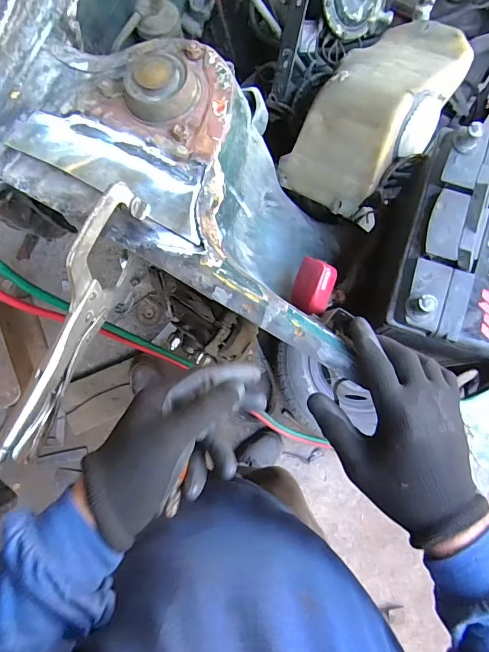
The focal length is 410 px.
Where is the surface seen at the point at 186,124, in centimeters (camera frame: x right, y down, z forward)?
(-5.7, -19.9, 40.4)

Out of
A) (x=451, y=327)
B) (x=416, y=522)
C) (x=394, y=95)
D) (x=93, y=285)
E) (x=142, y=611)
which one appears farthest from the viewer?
(x=394, y=95)

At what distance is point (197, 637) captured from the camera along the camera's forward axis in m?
0.252

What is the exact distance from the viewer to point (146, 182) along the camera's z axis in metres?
0.390

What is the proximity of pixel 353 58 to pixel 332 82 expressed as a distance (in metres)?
0.071

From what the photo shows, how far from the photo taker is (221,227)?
17.08 inches

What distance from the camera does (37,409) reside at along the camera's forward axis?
356 mm

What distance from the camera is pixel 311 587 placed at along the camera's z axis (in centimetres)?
30.5

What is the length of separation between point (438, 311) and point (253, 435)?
1.041 meters

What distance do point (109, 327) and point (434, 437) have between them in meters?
0.592

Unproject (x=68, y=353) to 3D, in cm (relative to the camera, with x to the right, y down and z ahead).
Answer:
(-15.8, 2.4, 36.6)

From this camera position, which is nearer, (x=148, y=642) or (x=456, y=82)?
(x=148, y=642)

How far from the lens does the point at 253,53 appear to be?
30.57 inches

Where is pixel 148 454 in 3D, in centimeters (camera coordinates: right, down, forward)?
(-6.7, 9.0, 28.7)

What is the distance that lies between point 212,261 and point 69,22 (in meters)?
0.382

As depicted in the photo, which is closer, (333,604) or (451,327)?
(333,604)

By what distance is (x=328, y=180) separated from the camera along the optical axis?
52.5cm

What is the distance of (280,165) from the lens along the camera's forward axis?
565mm

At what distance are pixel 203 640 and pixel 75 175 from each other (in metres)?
0.401

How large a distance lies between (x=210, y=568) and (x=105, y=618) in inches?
3.17

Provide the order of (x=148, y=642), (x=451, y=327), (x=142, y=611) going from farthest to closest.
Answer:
(x=451, y=327) → (x=142, y=611) → (x=148, y=642)

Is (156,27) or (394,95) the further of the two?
(156,27)

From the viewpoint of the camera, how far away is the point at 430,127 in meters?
0.494
